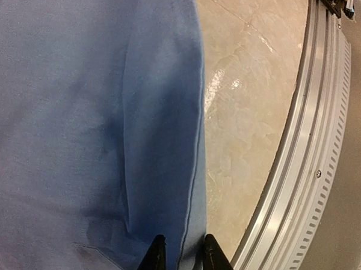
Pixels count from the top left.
what is distance of the point at (14, 156) to the camera
a: 2.4 inches
b: 4.9 inches
b
Need depth of the point at (57, 214) from the camera.
a: 3.5 inches
b: 7.5 inches
c: 5.2 inches
d: 2.4 inches
c
I need to know which of the point at (92, 36) and the point at (236, 8) is farther from the camera.
a: the point at (236, 8)
b: the point at (92, 36)
a
